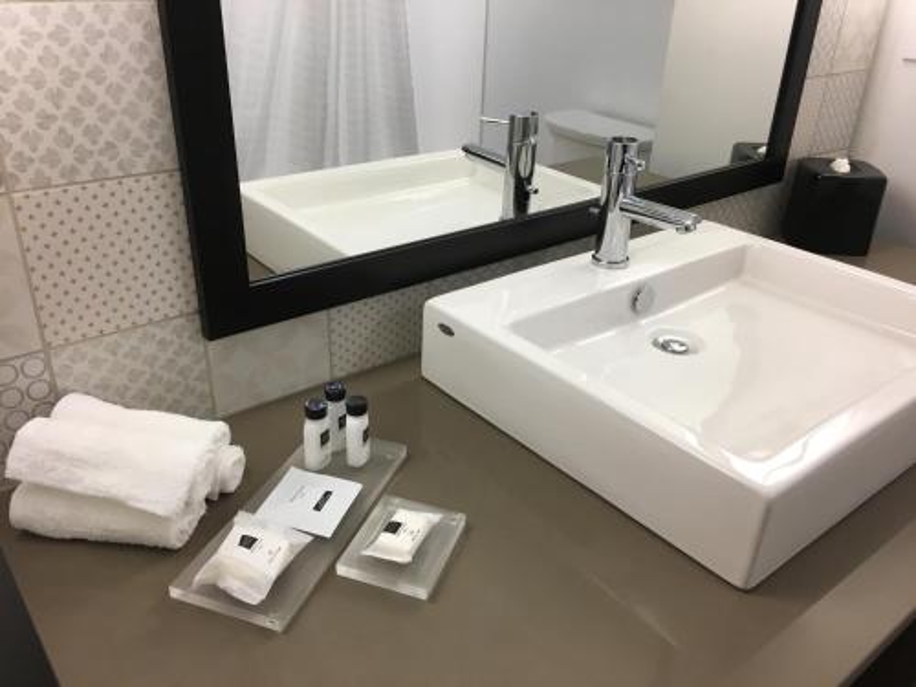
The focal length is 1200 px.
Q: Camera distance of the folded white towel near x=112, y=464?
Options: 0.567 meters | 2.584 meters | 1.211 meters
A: 1.211 meters
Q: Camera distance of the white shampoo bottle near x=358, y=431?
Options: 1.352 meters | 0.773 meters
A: 1.352 meters
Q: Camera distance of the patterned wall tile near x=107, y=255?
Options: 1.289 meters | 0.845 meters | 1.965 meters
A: 1.289 meters
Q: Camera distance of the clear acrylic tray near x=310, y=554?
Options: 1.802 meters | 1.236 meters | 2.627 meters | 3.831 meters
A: 1.236 meters
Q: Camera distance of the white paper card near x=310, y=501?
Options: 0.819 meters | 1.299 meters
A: 1.299 meters
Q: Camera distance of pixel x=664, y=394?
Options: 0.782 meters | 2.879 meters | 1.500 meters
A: 1.500 meters
